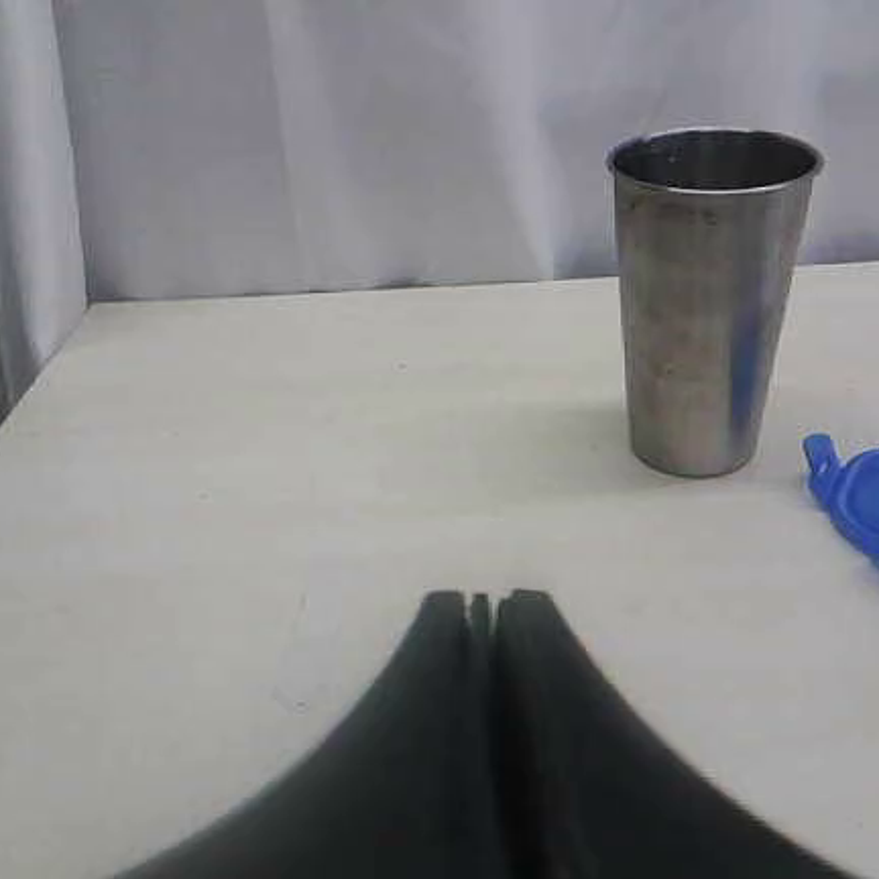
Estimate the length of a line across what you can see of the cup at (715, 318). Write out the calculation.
Real span ~ 15.9 cm
Edge pixels: (715, 129), (715, 477)
Span in the image = 477 - 129 = 348 px
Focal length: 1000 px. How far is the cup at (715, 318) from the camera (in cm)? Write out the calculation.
Depth = focal length * real span / span in the image = 1000 * 15.9 / 348 = 45.7 cm
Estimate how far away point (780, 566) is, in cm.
41.3
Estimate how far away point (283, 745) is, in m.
0.350
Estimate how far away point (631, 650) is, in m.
0.378
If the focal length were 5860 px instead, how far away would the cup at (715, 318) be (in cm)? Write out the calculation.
Depth = focal length * real span / span in the image = 5860 * 15.9 / 348 = 267.7 cm
